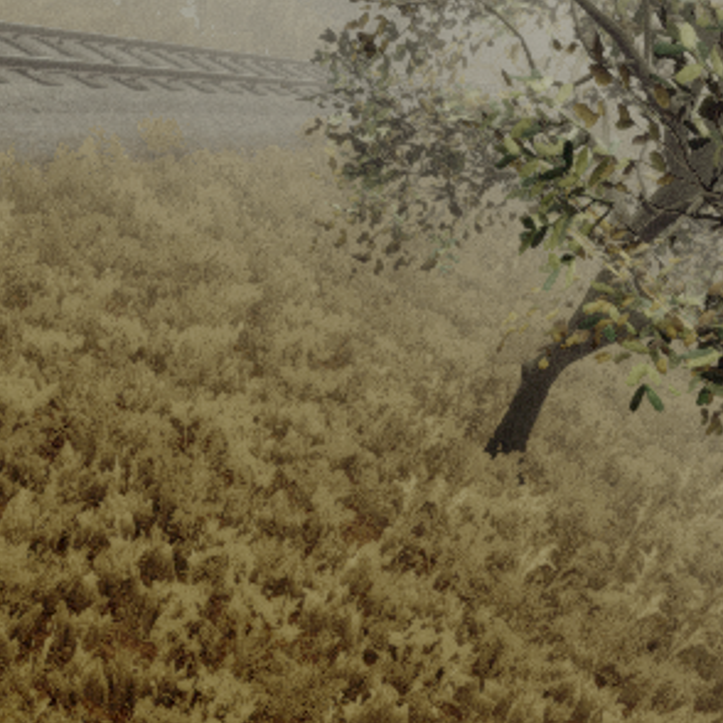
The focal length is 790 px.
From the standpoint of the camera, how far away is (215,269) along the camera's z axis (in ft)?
31.3

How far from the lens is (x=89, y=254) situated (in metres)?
9.07

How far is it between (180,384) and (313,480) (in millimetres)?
1926

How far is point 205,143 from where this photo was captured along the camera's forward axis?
14298mm

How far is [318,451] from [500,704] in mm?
2865

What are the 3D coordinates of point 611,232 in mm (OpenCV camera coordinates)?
(1417, -692, 4596)

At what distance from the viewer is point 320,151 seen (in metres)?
16.6

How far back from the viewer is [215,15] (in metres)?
26.7

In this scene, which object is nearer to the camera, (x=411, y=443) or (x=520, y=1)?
(x=411, y=443)

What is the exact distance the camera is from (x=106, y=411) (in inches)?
236

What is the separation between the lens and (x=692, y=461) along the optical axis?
10212 millimetres

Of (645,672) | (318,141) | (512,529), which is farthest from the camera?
(318,141)

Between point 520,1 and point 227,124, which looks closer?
point 520,1

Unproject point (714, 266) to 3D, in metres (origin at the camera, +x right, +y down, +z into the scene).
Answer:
(4.86, -1.22, 11.03)

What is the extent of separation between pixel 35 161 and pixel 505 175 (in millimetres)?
5939

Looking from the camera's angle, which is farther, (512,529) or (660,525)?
(660,525)

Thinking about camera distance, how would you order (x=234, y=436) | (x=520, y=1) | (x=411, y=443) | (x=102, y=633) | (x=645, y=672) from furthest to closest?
(x=520, y=1) > (x=411, y=443) > (x=234, y=436) > (x=645, y=672) > (x=102, y=633)

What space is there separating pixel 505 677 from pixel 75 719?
279cm

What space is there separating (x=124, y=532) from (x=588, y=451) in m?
5.76

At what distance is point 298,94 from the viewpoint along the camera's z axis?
65.8 ft

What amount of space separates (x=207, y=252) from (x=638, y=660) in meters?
6.42

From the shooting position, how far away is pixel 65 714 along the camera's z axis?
4277 millimetres

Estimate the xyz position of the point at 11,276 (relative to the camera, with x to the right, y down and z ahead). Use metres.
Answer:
(-3.30, -0.73, 7.82)
